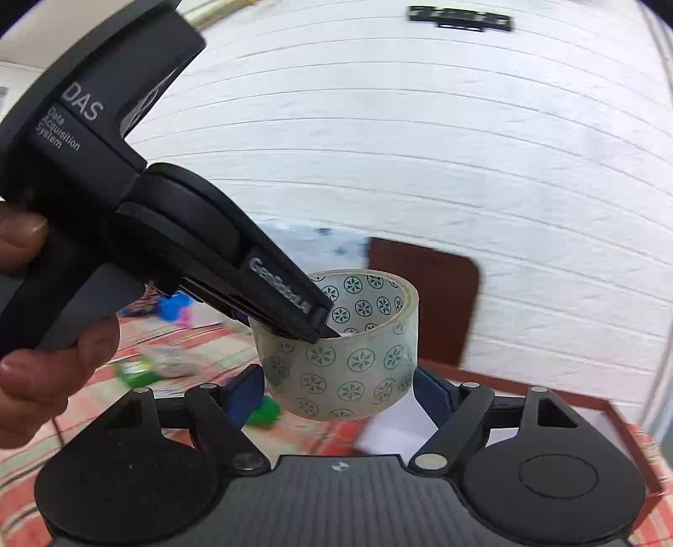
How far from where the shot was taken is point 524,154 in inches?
18.30

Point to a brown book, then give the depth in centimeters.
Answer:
(433, 295), 53.7 centimeters

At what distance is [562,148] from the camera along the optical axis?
434 mm

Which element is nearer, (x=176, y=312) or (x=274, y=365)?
(x=274, y=365)

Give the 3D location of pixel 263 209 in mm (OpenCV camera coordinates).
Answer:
(-178, -192, 664)

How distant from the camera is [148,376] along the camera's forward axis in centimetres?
37.6

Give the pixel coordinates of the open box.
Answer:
(623, 425)

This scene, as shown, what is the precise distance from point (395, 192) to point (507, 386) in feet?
1.305

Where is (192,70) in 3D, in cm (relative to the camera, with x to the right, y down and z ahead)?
(-47.5, -71.0, 70.8)

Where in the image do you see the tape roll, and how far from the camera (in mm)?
[341, 362], 110 mm

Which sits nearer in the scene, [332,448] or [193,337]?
[332,448]

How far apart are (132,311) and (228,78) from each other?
2.167ft

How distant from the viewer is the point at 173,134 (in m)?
0.751

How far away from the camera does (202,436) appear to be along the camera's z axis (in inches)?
2.59

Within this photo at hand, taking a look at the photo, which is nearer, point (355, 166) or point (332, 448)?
point (332, 448)

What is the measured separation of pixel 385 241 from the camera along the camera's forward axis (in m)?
0.560

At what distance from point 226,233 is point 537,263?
0.558 metres

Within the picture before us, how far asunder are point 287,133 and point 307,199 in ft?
0.559

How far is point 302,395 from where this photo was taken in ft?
0.384

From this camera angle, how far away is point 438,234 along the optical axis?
1.785ft
